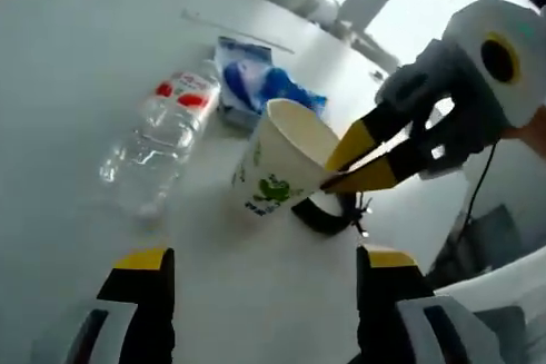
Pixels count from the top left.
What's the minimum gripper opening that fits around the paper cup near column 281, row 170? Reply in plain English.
2.1 inches or so.
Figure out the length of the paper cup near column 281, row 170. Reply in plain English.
3.6 inches.
